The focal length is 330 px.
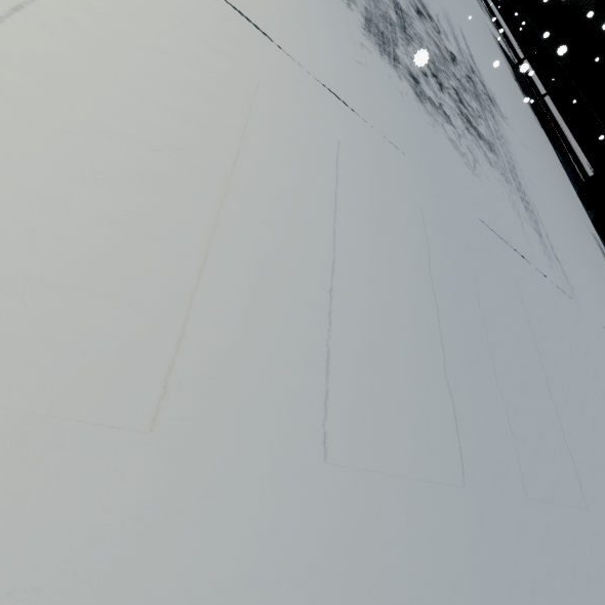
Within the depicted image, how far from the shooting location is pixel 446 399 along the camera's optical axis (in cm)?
167

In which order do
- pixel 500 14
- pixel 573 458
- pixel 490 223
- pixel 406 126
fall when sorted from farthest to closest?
1. pixel 500 14
2. pixel 490 223
3. pixel 406 126
4. pixel 573 458

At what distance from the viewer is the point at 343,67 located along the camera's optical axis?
8.77ft

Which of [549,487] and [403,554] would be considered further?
[549,487]

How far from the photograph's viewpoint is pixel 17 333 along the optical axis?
79cm

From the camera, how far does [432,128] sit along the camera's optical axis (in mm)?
3489

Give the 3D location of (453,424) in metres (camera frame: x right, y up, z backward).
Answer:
(0.76, -0.61, -1.62)

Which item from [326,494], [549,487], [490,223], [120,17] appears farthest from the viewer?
[490,223]

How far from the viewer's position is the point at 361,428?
1.27 meters

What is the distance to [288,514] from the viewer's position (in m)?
0.97

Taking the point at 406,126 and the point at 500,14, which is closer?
the point at 406,126

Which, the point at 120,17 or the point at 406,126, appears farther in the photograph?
the point at 406,126

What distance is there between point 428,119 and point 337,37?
1.27 m

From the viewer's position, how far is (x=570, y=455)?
228cm

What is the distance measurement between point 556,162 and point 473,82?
5.64m

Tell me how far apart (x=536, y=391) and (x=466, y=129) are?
3.67m

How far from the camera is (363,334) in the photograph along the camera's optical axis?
151 centimetres

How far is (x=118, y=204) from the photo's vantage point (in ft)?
3.49

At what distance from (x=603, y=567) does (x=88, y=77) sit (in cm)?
362

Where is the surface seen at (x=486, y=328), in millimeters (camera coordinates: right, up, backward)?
(1310, -188, -2308)

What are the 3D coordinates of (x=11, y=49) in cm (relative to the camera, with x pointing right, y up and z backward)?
(-92, 80, -107)

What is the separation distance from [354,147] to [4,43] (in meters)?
1.74

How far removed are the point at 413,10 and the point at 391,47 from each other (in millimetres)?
2949
